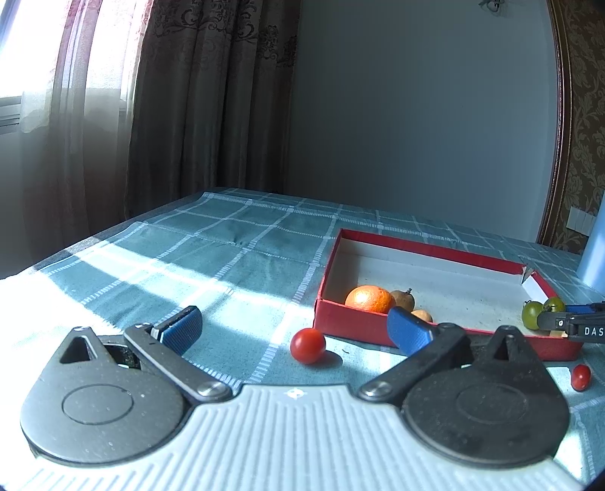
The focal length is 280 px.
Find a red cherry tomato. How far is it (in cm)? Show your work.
Pixel: (308, 340)
Opposite edges: (299, 362), (316, 329)
Span in the image = sqrt((316 - 299)^2 + (362 - 329)^2) = 37 px
Physical span ≈ 2.7 cm
Depth = focal length * physical span / span in the image = 280 * 2.7 / 37 = 20.4 cm
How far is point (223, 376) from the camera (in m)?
0.17
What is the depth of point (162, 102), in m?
0.73
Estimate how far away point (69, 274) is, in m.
0.24
